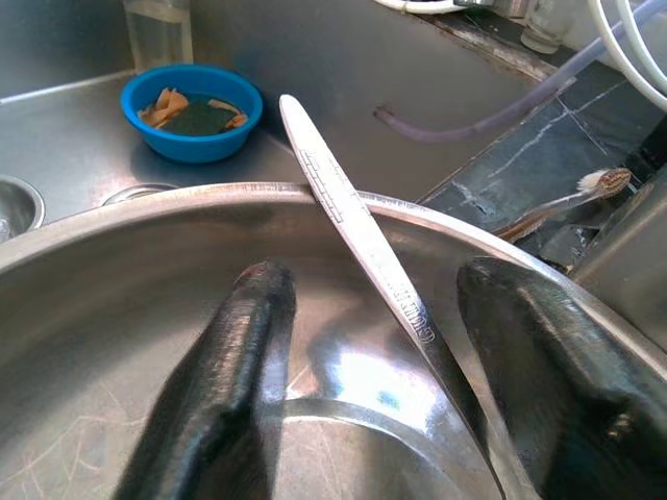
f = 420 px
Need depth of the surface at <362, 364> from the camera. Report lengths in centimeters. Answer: About 13 cm from the camera.
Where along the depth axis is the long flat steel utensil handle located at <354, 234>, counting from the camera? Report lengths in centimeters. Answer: 11 cm.
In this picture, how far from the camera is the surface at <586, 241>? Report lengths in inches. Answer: It's roughly 7 in from the lens.
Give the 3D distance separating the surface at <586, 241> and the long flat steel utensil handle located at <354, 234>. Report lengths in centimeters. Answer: roughly 12 cm
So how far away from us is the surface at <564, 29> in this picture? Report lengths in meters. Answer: I'd say 0.33 m.
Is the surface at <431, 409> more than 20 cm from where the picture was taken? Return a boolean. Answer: False
